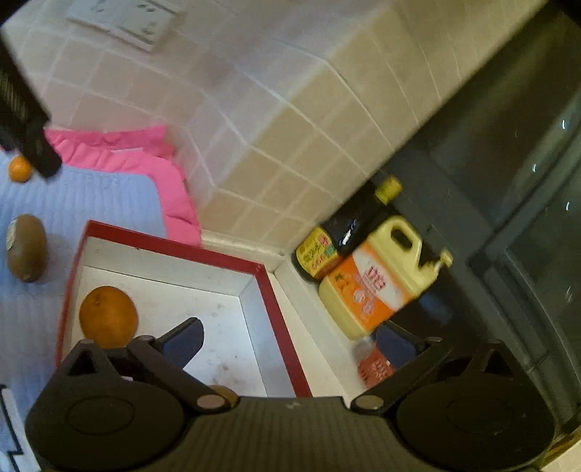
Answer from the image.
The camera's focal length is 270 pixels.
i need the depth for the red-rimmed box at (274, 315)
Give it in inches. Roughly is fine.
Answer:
12 inches
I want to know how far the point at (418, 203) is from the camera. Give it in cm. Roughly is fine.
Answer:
49 centimeters
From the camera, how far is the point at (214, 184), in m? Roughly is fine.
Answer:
0.36 meters
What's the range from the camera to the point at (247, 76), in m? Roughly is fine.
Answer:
0.35 meters
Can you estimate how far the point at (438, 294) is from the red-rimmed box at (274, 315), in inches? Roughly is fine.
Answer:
13 inches
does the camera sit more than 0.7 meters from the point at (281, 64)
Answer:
No
